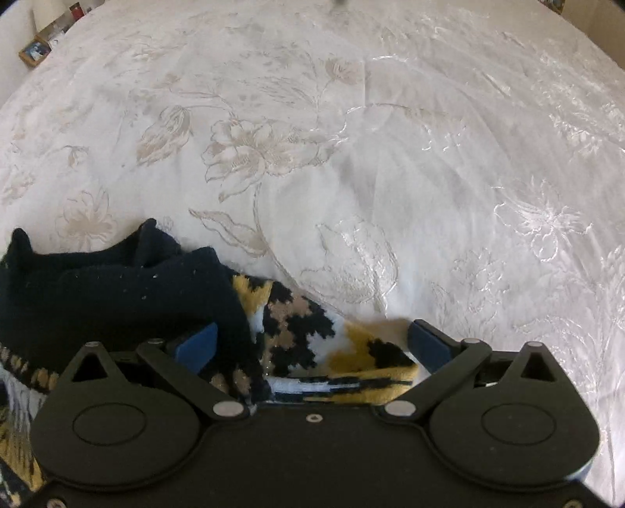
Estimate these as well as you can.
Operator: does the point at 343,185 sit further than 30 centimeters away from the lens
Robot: No
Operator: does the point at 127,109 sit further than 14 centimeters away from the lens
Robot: Yes
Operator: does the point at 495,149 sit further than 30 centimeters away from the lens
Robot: No
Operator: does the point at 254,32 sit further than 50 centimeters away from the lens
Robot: No
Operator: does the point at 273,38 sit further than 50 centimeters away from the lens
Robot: No
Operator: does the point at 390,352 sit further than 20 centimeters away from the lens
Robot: No
